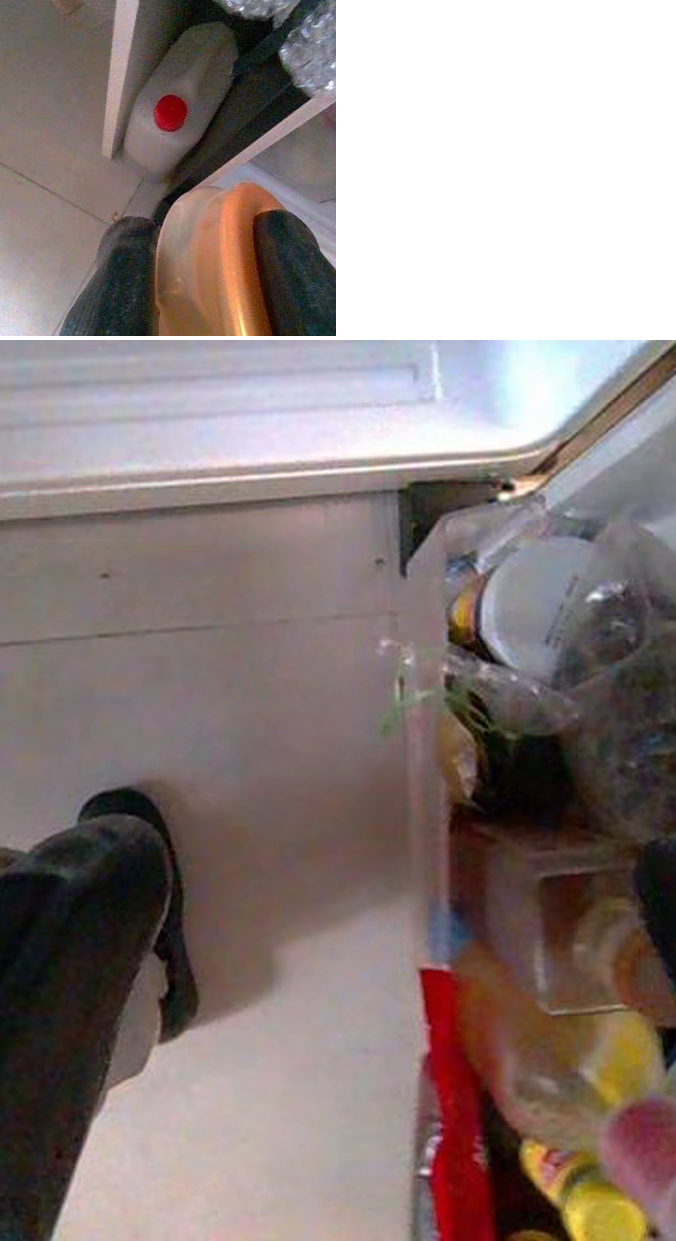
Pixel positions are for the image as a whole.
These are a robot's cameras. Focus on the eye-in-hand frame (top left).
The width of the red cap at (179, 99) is 1.6 inches.
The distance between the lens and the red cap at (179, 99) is 17.7 inches.
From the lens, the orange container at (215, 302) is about 2.7 inches away.
